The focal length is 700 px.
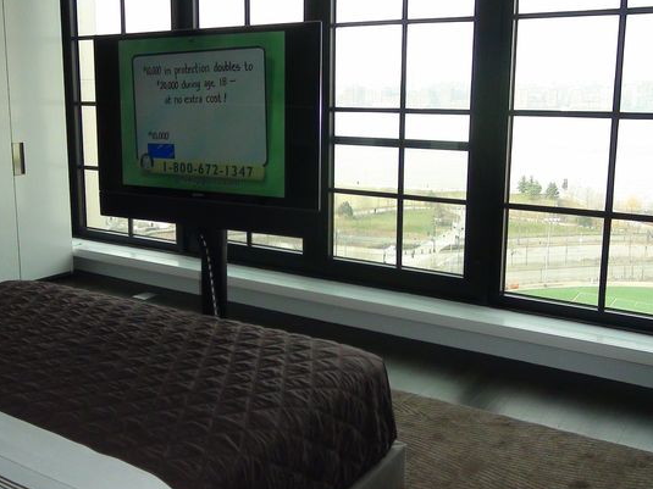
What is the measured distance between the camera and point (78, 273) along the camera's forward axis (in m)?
5.18

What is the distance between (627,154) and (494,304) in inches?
39.4

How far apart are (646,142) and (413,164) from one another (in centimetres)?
116

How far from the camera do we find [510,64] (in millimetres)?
3484

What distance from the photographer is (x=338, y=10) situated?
3966 mm

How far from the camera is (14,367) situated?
6.27ft

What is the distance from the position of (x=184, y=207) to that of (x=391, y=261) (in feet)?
4.21

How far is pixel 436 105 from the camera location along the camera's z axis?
12.2 ft

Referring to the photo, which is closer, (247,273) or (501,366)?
(501,366)

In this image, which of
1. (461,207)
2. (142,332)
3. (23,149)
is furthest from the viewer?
(23,149)

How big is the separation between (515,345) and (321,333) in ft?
3.56

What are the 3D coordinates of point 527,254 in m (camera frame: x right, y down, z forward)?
(1.03, 0.05, 3.62)

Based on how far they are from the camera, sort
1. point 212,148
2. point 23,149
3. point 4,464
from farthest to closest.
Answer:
1. point 23,149
2. point 212,148
3. point 4,464

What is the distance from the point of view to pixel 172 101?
3.25 meters

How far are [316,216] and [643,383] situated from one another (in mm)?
1632

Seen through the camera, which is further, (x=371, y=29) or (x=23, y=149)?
(x=23, y=149)

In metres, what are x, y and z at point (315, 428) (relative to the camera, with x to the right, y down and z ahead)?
(-0.03, 0.46, 1.77)

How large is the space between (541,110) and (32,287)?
2469mm

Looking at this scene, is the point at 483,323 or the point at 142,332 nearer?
the point at 142,332

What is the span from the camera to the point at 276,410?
173cm

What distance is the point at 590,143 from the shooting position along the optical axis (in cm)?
336

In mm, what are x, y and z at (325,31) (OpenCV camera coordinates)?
(-7, -1228, 3973)

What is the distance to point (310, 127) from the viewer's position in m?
2.94
